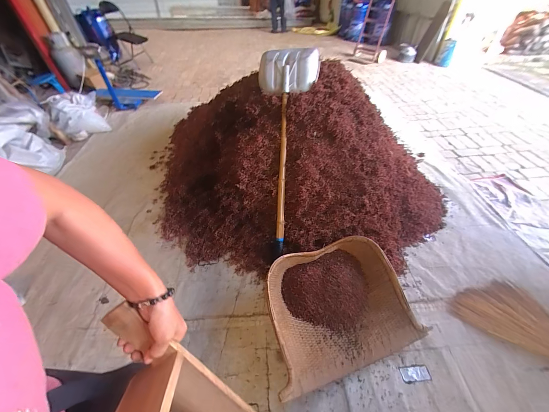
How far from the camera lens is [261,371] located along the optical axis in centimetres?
103.0

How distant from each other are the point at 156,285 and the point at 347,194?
1163 millimetres

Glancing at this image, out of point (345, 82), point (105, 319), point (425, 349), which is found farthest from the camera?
point (345, 82)

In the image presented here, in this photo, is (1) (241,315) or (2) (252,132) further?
(2) (252,132)

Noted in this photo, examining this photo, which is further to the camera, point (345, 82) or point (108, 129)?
point (108, 129)

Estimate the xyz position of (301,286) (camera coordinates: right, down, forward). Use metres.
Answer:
(0.134, 0.393, 1.160)

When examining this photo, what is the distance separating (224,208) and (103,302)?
784mm

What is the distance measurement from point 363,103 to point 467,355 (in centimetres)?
131.3

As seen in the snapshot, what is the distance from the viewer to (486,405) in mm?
915

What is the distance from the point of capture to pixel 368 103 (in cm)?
137.6

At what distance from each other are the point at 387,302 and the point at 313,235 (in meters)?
0.485

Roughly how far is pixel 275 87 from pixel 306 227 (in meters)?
0.826

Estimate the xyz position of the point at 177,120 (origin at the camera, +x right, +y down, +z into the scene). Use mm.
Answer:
(-973, -862, 2383)

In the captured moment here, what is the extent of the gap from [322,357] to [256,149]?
1072 millimetres

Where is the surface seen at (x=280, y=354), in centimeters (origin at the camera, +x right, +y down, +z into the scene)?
(2.8, 66.4, 106.3)

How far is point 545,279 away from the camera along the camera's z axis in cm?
120.0

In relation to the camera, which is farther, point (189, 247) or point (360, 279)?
point (189, 247)

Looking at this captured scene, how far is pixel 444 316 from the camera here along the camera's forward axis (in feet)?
3.740

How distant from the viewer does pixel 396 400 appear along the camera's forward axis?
3.093 feet

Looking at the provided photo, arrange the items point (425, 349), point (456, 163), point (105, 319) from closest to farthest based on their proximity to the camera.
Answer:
1. point (105, 319)
2. point (425, 349)
3. point (456, 163)

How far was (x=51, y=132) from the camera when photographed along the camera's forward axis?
2074mm

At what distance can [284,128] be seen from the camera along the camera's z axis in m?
1.319

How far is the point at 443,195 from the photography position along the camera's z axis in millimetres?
1627
